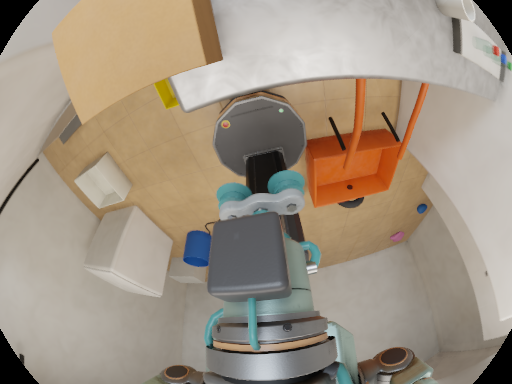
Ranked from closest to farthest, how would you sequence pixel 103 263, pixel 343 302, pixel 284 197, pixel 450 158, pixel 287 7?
pixel 284 197 < pixel 287 7 < pixel 450 158 < pixel 103 263 < pixel 343 302

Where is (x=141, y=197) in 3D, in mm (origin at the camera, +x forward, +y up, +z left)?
(1620, -60, 1245)

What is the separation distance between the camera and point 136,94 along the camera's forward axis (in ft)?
2.933

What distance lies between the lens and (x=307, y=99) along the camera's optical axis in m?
1.028

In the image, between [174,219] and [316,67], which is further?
[174,219]

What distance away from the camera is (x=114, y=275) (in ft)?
3.718

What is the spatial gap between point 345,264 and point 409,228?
162.0 centimetres

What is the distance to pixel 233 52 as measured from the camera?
0.764 feet

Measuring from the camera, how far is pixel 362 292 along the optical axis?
2.704 m

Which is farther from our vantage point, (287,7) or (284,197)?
(287,7)

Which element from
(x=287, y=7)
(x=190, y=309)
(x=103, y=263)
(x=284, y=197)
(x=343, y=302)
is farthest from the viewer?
(x=190, y=309)

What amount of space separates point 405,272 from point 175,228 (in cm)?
457.6

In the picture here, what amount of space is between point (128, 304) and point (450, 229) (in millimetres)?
4776

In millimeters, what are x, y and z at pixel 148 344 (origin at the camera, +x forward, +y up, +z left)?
(1864, -2768, 1951)

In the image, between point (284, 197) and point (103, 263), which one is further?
point (103, 263)

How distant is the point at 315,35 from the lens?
0.207 meters

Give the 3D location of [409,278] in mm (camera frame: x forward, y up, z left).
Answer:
(2443, -1902, -3375)

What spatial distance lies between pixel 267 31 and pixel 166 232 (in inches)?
94.97

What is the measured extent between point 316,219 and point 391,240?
7.882 ft

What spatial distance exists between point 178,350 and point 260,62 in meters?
4.663

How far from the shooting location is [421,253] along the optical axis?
95.32 inches

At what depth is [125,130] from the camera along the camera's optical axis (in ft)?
3.523

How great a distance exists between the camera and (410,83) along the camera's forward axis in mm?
732
